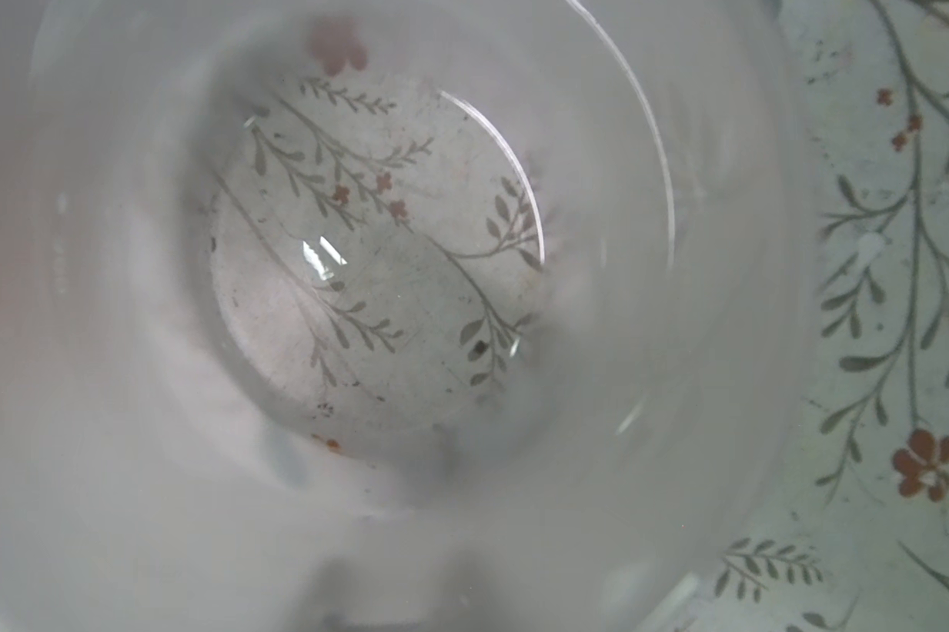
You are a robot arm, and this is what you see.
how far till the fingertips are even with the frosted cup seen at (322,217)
0.058 m
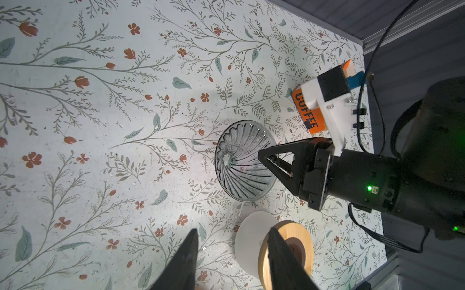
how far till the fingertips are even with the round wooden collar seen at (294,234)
0.099 m
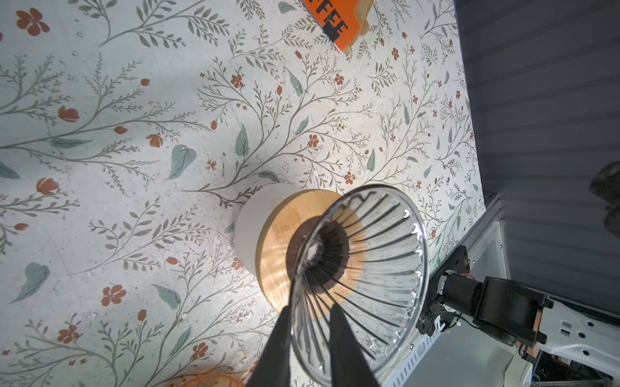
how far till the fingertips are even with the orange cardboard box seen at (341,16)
0.254 m
